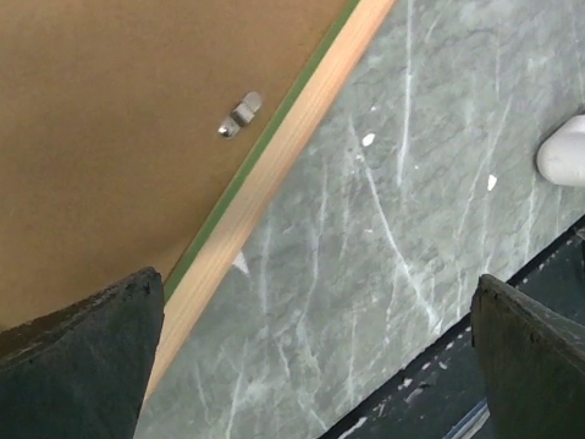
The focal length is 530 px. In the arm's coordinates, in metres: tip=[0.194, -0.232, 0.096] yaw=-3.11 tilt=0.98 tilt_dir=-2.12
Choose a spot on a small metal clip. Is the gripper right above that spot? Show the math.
Small metal clip: pixel (242, 115)
Going straight down, the gripper lands at: (213, 248)
Offset right in the image ≈ 0.016 m
Offset up in the image ≈ 0.051 m
Image right, in the arm's axes = (cos(yaw), sin(yaw)) = (cos(-3.11), sin(-3.11)) = (-1.000, -0.032)
Image up, in the arm's axes = (-sin(yaw), cos(yaw)) = (0.032, -1.000)
Move = offset right * image right + offset up * image up = 0.016 * (-1.000, -0.032) + 0.051 * (0.032, -1.000) = (-0.014, -0.052) m
Target = tip + move = (0.194, -0.232) + (-0.014, -0.052) = (0.180, -0.284) m
Length of the move = sqrt((-0.014)^2 + (-0.052)^2) = 0.054 m
Lined up (within 0.02 m)? 0.054 >= 0.02, so no
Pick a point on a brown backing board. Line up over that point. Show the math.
Brown backing board: pixel (48, 51)
Going straight down, the gripper lands at: (213, 248)
Offset right in the image ≈ -0.053 m
Offset up in the image ≈ 0.068 m
Image right, in the arm's axes = (cos(yaw), sin(yaw)) = (cos(-3.11), sin(-3.11)) = (-1.000, -0.032)
Image up, in the arm's axes = (-sin(yaw), cos(yaw)) = (0.032, -1.000)
Move = offset right * image right + offset up * image up = -0.053 * (-1.000, -0.032) + 0.068 * (0.032, -1.000) = (0.055, -0.066) m
Target = tip + move = (0.194, -0.232) + (0.055, -0.066) = (0.249, -0.298) m
Length of the move = sqrt(0.055^2 + (-0.066)^2) = 0.086 m
Lined up before the move (within 0.02 m)? 0.086 >= 0.02, so no
